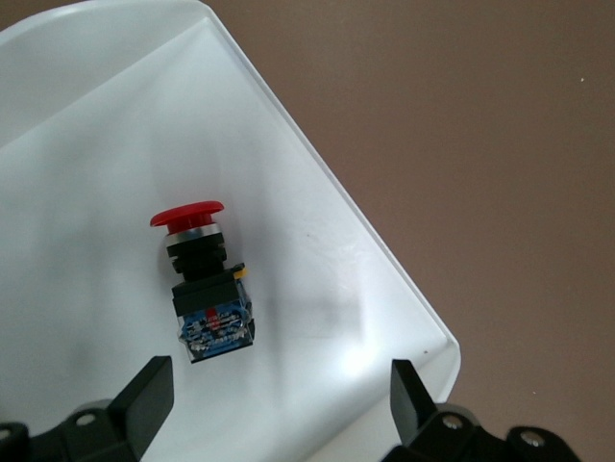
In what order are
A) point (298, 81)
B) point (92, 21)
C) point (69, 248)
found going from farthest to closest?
point (298, 81) → point (69, 248) → point (92, 21)

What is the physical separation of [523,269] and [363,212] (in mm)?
172

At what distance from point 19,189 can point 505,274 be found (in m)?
0.40

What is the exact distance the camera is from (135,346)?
215 mm

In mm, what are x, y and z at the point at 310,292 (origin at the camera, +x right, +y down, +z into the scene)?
(1, 36, 223)

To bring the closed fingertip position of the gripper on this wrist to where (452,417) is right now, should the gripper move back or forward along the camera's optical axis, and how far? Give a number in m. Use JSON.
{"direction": "back", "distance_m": 0.058}

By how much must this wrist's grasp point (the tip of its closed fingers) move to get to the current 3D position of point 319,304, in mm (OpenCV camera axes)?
(17, -17, 59)

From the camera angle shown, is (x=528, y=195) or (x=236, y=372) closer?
(x=236, y=372)

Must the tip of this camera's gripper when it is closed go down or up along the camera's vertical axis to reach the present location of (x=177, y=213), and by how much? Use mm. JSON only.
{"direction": "up", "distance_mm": 70}

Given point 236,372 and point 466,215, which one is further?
point 466,215

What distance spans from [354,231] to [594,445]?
36.2cm

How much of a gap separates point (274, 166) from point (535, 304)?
12.16 inches

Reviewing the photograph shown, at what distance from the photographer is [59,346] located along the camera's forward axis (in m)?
0.21

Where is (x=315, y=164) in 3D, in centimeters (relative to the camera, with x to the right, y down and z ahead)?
(0.3, -4.1, 22.6)

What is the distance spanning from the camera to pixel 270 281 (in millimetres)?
222

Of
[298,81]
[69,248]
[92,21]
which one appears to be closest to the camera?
[92,21]

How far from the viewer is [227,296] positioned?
0.625 feet

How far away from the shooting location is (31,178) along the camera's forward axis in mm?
214

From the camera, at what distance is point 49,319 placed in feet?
0.69

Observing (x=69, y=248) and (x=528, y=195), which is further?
(x=528, y=195)

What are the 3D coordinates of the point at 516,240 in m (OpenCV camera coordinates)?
(0.208, 0.008, 0.371)

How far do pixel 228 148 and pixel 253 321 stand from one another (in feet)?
0.34

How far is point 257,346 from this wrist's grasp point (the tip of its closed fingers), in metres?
0.06

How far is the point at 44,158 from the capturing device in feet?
0.71

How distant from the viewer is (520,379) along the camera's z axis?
1.202 feet

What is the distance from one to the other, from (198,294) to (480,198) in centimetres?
29.8

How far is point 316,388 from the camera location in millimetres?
221
